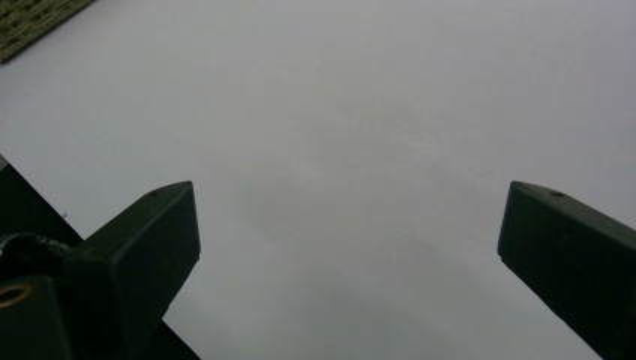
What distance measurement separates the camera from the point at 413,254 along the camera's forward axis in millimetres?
180

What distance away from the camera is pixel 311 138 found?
8.87 inches

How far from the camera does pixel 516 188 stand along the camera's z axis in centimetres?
8.4

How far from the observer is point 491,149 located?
204 mm

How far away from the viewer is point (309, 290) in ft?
0.586

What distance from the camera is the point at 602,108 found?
208 mm

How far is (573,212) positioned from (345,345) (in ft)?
0.417

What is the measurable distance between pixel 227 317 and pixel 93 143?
0.177m

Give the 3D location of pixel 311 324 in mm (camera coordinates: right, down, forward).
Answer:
(-3, 75, 170)

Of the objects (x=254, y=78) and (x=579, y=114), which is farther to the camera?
(x=254, y=78)

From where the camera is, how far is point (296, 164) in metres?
0.217

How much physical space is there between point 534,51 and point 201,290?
28.0cm

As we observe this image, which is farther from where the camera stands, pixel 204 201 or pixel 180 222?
pixel 204 201

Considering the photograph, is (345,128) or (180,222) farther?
(345,128)

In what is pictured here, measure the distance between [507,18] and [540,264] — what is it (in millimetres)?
252

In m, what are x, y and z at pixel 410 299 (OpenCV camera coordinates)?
(0.049, 0.062, 0.170)

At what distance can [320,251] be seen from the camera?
18.8cm
